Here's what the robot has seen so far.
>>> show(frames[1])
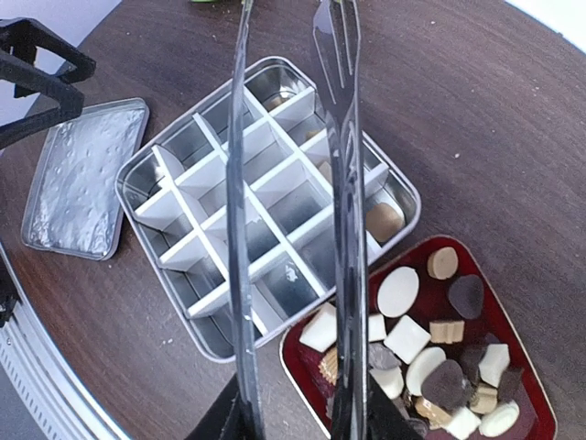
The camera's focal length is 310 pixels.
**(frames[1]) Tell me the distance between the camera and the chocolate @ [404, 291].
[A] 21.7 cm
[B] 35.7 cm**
A

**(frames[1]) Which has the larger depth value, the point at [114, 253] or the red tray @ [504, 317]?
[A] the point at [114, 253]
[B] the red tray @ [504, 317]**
A

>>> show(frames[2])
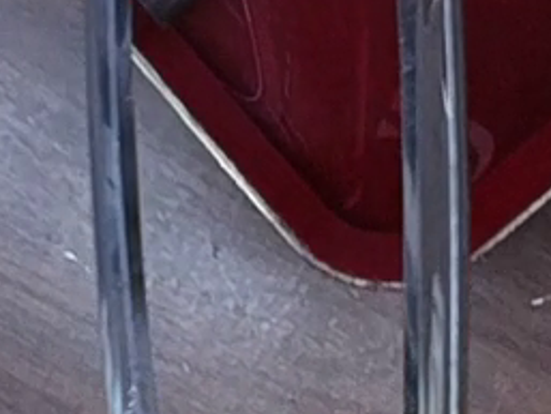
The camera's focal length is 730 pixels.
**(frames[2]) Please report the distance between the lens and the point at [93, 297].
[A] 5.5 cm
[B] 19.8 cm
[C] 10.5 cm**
B

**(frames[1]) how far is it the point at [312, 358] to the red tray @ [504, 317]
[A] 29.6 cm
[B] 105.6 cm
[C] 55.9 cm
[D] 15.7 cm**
D

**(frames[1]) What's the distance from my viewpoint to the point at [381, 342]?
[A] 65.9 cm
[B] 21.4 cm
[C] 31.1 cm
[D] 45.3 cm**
B

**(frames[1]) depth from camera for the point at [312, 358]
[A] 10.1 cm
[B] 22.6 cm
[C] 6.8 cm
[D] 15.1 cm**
B

